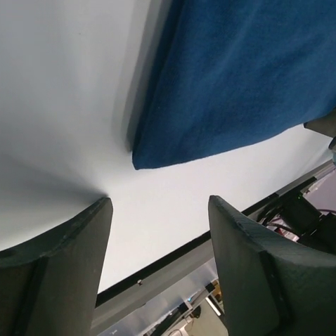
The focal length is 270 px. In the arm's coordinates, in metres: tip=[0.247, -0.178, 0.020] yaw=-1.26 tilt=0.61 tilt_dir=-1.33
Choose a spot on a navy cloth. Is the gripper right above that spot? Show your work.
Navy cloth: pixel (249, 76)
Going straight down, the gripper lands at: (139, 181)
Gap right in the picture ~ 0.062 m
Gap up in the picture ~ 0.049 m
Picture right, in the arm's axes = (cos(yaw), sin(yaw)) = (cos(-1.26), sin(-1.26)) = (0.306, -0.952)
Picture up, in the arm's axes = (-sin(yaw), cos(yaw)) = (0.952, 0.306)
Move = gap right * picture right + gap up * picture up = 0.062 * (0.306, -0.952) + 0.049 * (0.952, 0.306) = (0.066, -0.044) m
Goal = tip + move = (0.247, -0.178) + (0.066, -0.044) = (0.313, -0.222) m
Distance to move = sqrt(0.066**2 + (-0.044)**2) = 0.079 m
Lined up (within 0.02 m)? 0.079 >= 0.02, so no
